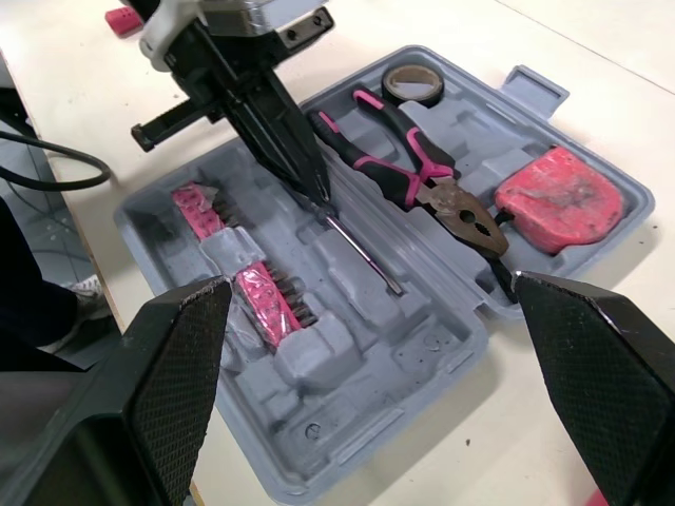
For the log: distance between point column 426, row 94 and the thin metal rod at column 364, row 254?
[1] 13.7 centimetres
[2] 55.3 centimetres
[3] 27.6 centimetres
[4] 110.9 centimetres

1

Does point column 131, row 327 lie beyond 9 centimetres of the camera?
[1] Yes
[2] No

2

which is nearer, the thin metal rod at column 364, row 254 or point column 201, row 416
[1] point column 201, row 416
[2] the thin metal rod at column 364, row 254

1

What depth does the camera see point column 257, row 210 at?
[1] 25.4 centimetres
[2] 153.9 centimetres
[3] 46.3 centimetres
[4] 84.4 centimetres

1

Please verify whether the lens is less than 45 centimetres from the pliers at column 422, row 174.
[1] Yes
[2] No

1

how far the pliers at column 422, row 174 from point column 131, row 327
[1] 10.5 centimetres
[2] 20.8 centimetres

2

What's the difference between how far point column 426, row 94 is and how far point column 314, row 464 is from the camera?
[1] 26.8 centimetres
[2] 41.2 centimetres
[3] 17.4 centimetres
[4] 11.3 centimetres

4

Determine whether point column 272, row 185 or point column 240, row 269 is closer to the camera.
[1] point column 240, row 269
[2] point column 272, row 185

1

